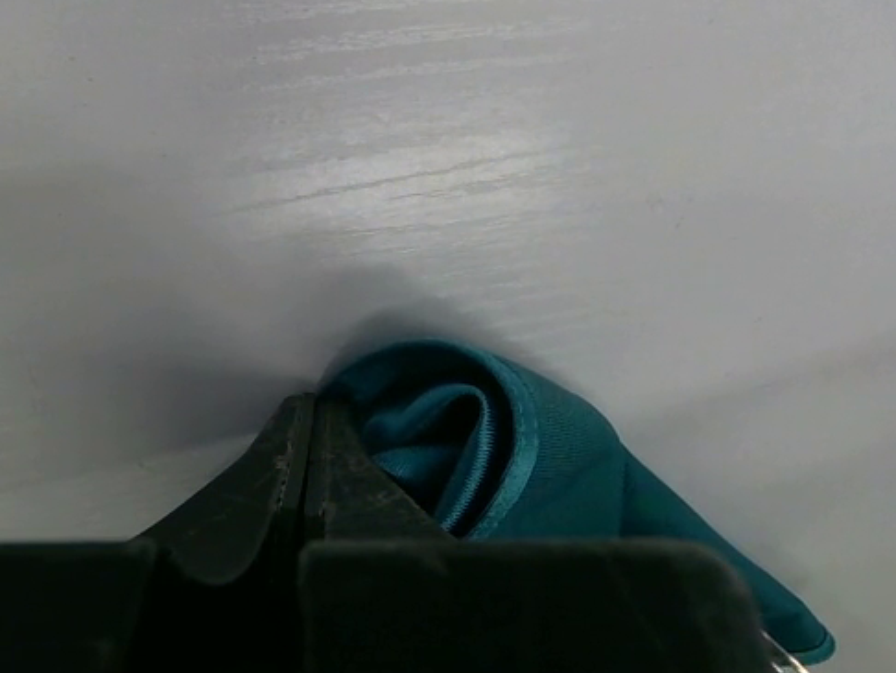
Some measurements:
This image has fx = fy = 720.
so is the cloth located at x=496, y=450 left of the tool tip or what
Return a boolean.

False

